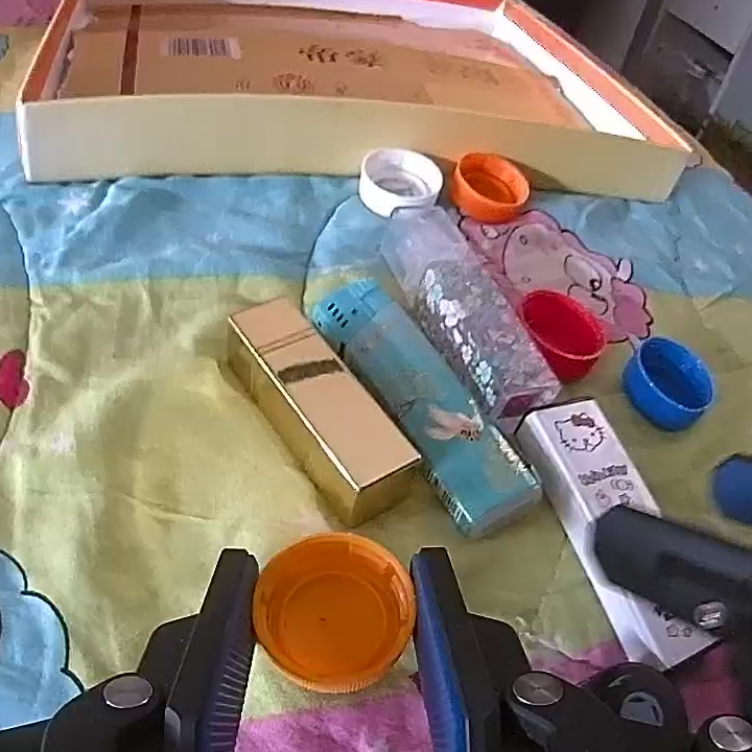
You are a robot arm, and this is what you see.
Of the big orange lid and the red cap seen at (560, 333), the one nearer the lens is the big orange lid.
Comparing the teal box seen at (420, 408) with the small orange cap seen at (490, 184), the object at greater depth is the small orange cap.
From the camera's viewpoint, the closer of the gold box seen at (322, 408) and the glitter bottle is the gold box.
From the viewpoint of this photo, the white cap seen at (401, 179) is 243 millimetres away.
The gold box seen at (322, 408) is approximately 24 millimetres in width.
